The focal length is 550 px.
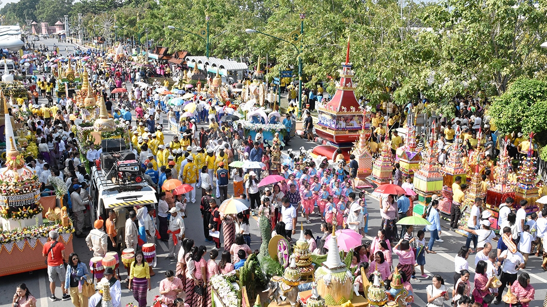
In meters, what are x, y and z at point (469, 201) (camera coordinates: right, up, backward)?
(5.02, -1.24, -14.11)

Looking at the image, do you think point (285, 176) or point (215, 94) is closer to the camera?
point (285, 176)

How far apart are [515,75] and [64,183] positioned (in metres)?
14.5

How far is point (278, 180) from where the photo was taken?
13.6 meters

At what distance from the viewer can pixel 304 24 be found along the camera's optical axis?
31585 millimetres

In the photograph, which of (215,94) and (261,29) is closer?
(215,94)

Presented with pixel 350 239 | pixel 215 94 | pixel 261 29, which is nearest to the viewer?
pixel 350 239

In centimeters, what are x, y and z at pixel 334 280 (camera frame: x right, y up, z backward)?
(78, -164, -715)

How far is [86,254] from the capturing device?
1254 centimetres

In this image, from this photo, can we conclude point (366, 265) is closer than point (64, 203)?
Yes

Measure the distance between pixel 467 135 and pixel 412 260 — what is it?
11242 mm

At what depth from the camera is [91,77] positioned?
44861mm

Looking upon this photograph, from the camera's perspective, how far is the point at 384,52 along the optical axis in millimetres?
22748

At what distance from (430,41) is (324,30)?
1052 centimetres

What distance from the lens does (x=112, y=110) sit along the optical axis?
29.3m

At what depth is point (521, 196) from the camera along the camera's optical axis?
1365 centimetres

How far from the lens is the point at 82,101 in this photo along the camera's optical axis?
2720cm

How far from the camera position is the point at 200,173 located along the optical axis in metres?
16.4

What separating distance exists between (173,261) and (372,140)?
1149 cm

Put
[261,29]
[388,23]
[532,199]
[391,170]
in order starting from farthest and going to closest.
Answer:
[261,29] > [388,23] > [391,170] > [532,199]

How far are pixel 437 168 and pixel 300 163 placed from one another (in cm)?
379

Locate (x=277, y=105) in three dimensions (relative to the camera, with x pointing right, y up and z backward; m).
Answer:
(0.23, 2.79, -32.25)

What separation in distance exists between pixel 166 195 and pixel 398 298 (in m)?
7.09
